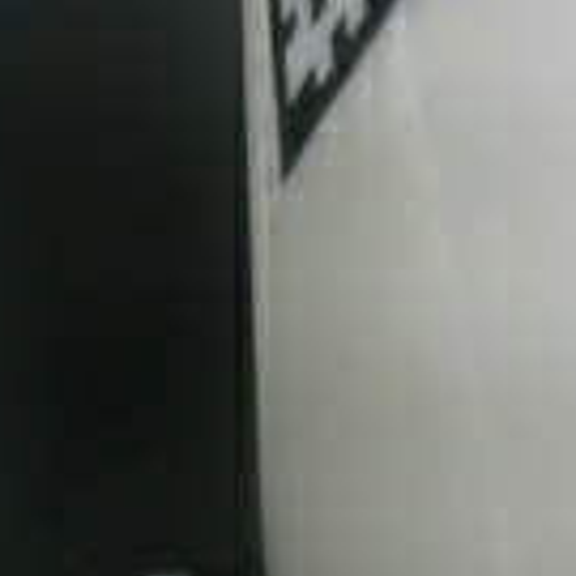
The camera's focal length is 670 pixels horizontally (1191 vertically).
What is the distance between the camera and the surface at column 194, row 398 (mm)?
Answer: Somewhere near 208mm.
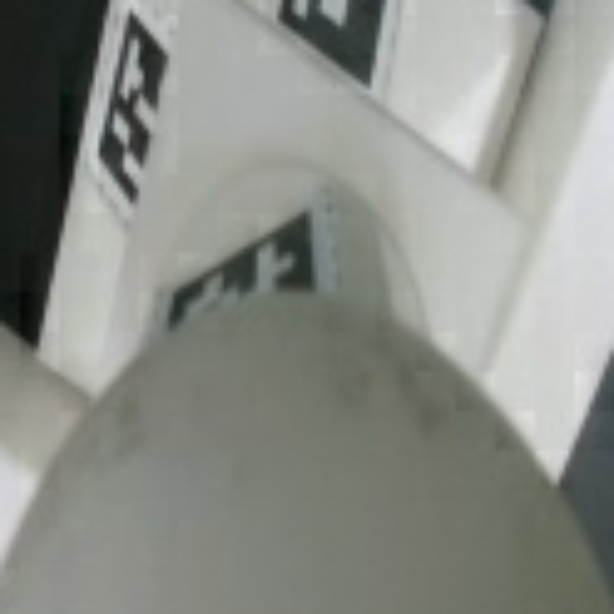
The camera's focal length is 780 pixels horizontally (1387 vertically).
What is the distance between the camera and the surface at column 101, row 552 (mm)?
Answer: Somewhere near 63mm.
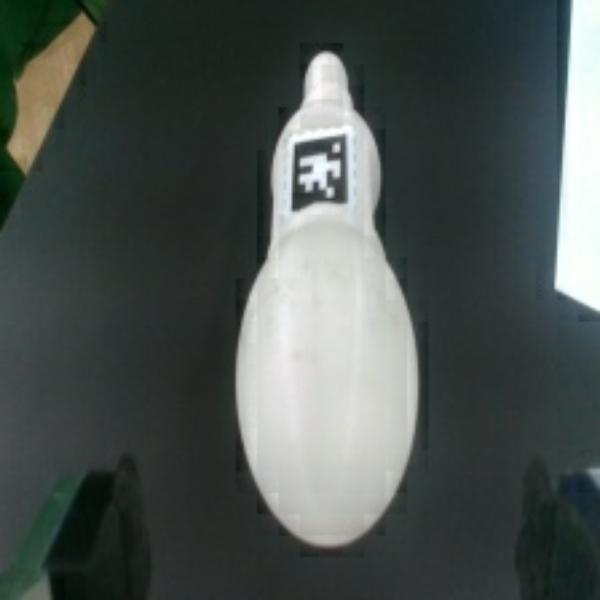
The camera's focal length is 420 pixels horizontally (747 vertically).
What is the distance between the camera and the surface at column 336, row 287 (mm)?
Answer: Somewhere near 126mm.
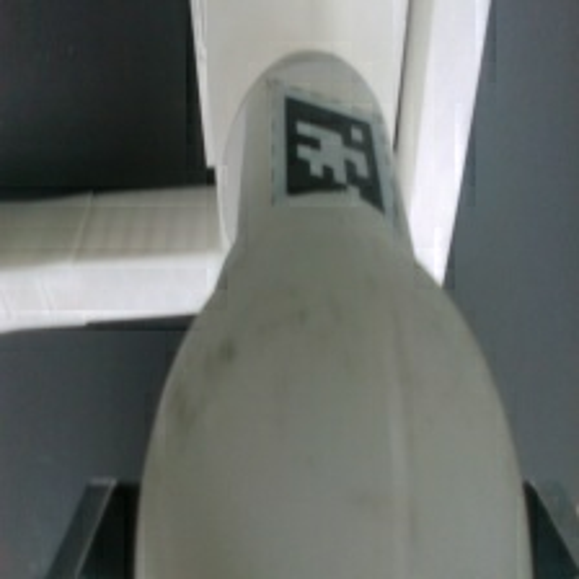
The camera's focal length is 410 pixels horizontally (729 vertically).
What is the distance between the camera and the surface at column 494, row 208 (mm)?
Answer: Somewhere near 219mm.
